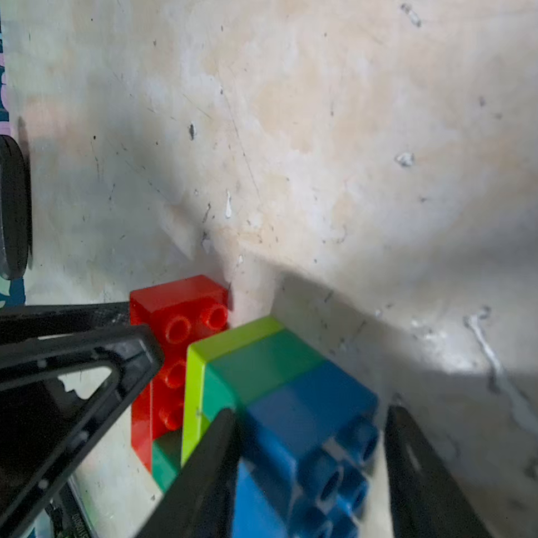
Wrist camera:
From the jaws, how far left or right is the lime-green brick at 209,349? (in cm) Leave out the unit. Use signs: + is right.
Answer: -2.8
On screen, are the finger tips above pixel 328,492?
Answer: yes
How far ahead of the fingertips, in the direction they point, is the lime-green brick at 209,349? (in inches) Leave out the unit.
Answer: 0.7
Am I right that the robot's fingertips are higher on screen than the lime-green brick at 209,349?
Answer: no
